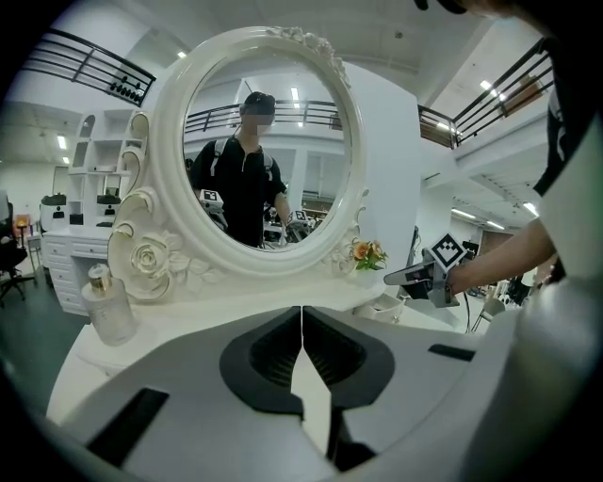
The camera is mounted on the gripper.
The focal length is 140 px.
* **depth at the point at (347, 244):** 0.452m
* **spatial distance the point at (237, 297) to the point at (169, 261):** 0.153m
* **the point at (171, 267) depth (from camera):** 0.193m
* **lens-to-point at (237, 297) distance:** 0.277m
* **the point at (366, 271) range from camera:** 0.417m
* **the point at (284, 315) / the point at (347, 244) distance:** 0.399m
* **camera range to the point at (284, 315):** 0.090m
